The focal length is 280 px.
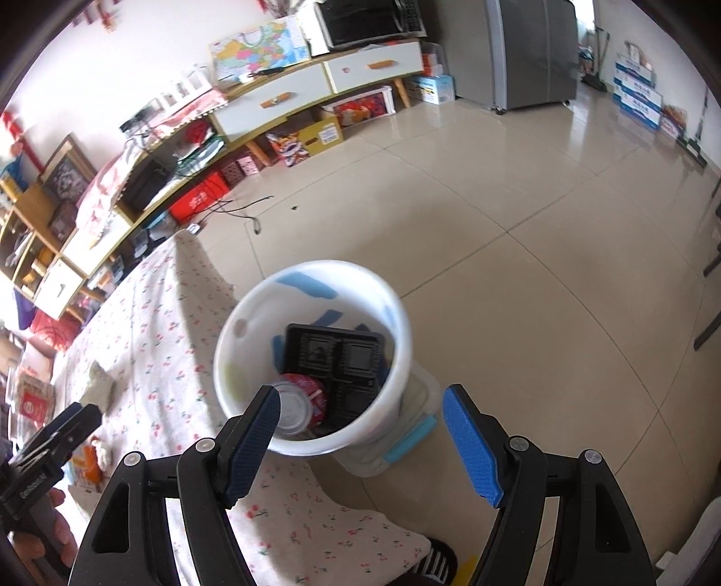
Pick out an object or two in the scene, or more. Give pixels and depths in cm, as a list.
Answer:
- red lid (300, 406): 24.3 cm
- black plastic tray (343, 361): 32.4 cm
- blue latch (411, 439): 34.9 cm
- white bin (397, 316): 23.1 cm

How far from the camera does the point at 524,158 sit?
75.1 centimetres

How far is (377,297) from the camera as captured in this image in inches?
10.46

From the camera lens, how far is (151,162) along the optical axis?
0.820 metres

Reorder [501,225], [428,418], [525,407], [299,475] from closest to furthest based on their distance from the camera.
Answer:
1. [299,475]
2. [428,418]
3. [525,407]
4. [501,225]

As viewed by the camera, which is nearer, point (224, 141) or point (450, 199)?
point (450, 199)

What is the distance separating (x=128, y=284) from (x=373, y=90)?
124.1 cm

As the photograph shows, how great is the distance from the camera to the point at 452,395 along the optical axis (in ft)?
0.332

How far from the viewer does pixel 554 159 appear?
725 mm

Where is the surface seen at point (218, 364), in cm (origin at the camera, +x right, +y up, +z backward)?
(-14.1, -4.6, -24.3)

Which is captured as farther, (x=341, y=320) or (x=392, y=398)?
(x=341, y=320)

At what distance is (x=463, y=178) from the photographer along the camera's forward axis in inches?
29.46

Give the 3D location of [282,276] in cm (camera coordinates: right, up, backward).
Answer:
(-8.5, 4.4, -28.4)

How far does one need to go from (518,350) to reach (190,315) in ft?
1.822

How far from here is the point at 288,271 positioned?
0.933 feet

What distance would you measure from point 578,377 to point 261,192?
46.01 inches

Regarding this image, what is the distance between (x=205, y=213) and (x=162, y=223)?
21.4 cm

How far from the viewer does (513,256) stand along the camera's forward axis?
1.904 feet
